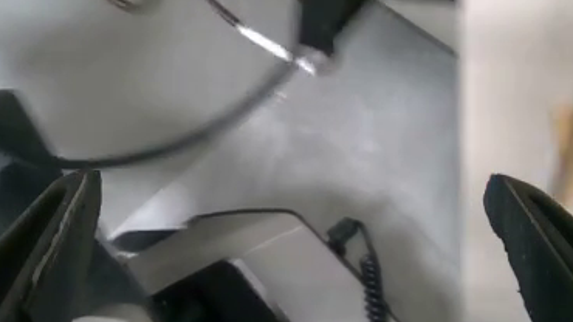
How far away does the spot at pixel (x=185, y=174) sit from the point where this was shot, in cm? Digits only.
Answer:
99.2
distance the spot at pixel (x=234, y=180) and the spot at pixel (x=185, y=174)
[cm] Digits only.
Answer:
11.2
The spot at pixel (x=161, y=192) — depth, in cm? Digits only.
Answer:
99.3
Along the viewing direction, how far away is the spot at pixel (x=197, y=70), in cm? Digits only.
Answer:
87.8
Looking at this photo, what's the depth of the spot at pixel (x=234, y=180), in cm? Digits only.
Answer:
94.7
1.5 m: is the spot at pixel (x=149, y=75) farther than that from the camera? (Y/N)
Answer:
N.
